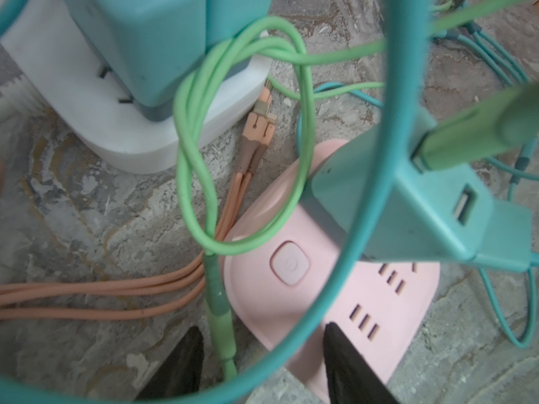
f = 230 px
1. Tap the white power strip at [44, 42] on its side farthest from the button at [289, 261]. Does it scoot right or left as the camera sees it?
right
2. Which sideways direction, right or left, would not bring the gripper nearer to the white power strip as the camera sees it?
right
